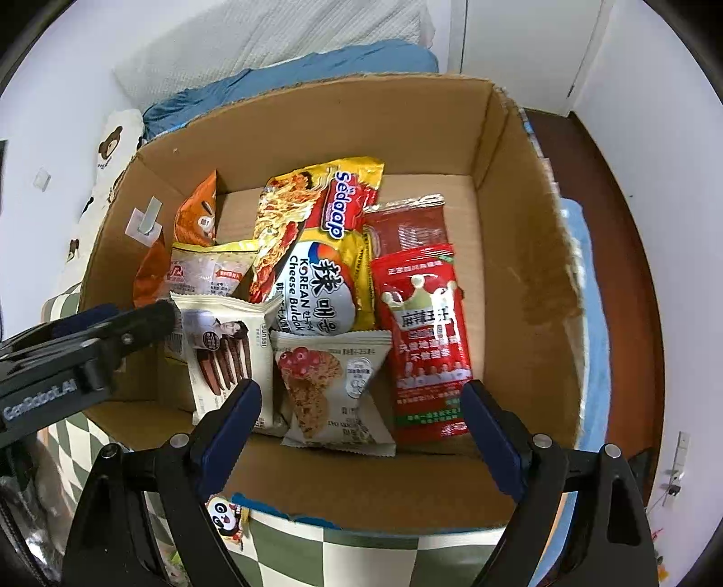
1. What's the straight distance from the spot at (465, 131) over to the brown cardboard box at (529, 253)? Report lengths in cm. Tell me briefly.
The spot at (465, 131) and the brown cardboard box at (529, 253) are 12.4 centimeters apart.
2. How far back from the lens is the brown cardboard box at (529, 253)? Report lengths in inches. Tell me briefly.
From the lens, the brown cardboard box at (529, 253) is about 5.5 inches away.
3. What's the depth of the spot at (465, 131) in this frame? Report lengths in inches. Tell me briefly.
The depth of the spot at (465, 131) is 7.4 inches.
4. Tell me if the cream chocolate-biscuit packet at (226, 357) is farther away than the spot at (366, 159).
no
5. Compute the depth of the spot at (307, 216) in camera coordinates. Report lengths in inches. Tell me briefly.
Along the camera's viewing axis, the spot at (307, 216) is 8.6 inches out.
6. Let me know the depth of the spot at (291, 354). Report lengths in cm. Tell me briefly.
Along the camera's viewing axis, the spot at (291, 354) is 18.6 centimeters out.
